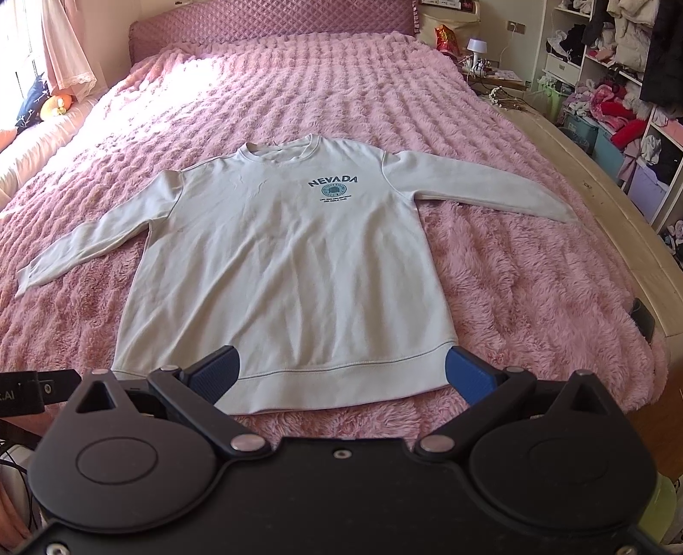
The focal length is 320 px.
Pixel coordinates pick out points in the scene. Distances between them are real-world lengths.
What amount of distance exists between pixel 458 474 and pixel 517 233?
524 millimetres

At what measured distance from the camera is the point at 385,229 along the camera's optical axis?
493mm

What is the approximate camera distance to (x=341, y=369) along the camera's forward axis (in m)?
0.35

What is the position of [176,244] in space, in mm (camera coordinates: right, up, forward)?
(-280, 57, 491)

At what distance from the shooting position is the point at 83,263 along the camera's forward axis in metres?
0.46

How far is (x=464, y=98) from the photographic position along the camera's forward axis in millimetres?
1013

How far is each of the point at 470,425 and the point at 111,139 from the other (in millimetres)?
1360

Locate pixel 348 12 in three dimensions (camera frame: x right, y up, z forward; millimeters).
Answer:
(41, 1671, 1501)

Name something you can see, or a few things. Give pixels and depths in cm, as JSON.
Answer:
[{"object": "padded pink headboard", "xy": [272, 20], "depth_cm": 149.5}]

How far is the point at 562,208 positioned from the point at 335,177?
0.46m

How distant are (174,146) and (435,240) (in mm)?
749

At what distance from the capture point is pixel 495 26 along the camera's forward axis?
1661mm

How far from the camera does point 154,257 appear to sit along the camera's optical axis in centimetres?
46.8

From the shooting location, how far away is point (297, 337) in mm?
375

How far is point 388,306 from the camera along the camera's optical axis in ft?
1.31

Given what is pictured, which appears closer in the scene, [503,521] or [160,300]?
[503,521]

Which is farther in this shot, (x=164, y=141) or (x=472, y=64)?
(x=472, y=64)

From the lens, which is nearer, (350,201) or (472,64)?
(350,201)
